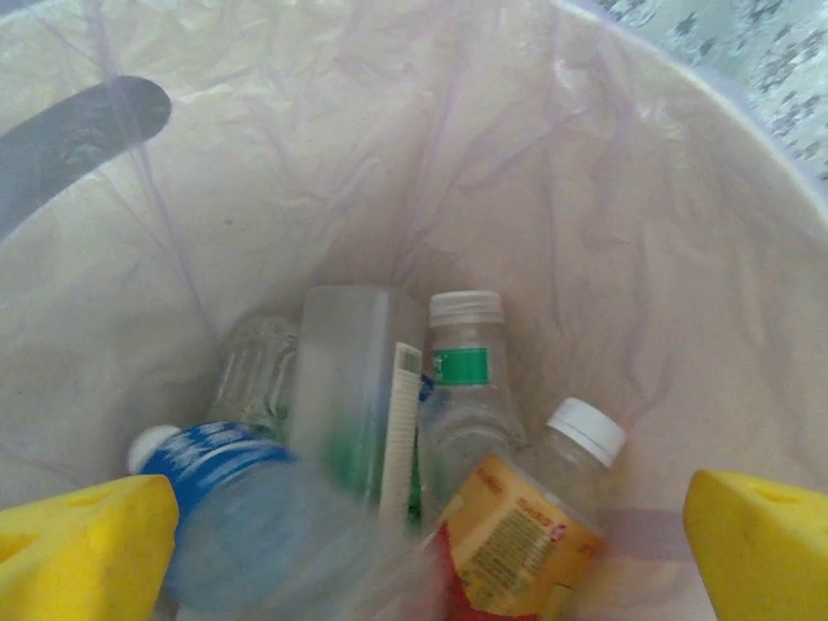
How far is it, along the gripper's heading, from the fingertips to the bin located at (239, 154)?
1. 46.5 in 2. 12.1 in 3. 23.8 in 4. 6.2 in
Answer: 4
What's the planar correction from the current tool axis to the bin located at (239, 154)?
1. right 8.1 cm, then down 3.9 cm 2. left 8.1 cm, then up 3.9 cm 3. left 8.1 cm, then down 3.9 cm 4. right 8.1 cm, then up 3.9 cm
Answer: 2
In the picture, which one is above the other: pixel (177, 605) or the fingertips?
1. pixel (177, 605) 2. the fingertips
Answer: 2
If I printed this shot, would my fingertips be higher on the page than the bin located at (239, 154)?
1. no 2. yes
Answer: 1
